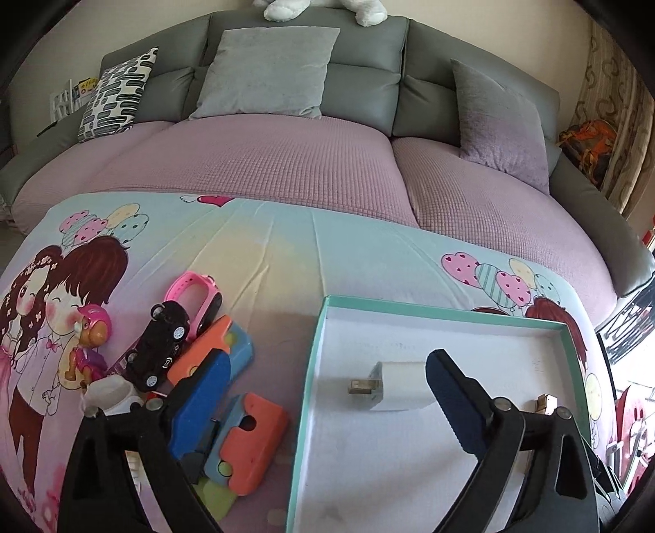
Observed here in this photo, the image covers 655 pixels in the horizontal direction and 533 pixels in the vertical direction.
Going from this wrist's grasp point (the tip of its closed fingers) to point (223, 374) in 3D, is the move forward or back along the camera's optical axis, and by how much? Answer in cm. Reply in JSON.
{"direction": "back", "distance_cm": 3.0}

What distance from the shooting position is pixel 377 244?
0.28 meters

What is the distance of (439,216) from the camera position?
1.271ft

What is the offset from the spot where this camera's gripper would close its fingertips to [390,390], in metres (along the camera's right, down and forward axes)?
(0.038, 0.028, 0.004)

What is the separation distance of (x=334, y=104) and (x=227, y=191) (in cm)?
54.2

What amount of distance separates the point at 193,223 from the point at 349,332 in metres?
0.22

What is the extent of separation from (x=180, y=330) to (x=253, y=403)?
7.2cm

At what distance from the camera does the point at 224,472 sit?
0.12 meters

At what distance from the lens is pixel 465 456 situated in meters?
0.14

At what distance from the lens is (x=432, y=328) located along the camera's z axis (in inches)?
8.07

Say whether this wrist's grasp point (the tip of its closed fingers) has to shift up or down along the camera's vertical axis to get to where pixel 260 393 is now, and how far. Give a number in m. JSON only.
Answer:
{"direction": "down", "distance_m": 0.045}

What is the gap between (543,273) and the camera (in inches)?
11.54

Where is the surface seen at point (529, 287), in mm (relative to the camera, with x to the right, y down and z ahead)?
(281, 6, 265)

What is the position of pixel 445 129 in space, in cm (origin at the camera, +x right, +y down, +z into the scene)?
(38.6, -49.5, 63.7)

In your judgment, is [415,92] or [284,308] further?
[415,92]

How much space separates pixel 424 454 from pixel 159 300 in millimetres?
256

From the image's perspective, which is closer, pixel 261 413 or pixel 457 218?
pixel 261 413

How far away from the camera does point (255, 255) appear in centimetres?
24.4

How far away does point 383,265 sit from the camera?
0.840ft

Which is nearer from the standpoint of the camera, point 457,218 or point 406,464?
point 406,464

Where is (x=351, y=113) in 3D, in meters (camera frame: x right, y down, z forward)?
(0.080, -0.536, 0.666)

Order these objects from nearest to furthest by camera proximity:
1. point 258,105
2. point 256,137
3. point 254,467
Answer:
point 254,467 → point 256,137 → point 258,105

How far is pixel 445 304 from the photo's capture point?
229mm

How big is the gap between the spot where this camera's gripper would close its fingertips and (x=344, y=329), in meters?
0.07

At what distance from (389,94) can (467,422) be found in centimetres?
90.6

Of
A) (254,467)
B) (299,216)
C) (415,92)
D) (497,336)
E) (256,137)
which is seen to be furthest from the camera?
(415,92)

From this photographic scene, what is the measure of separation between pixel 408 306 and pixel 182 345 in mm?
177
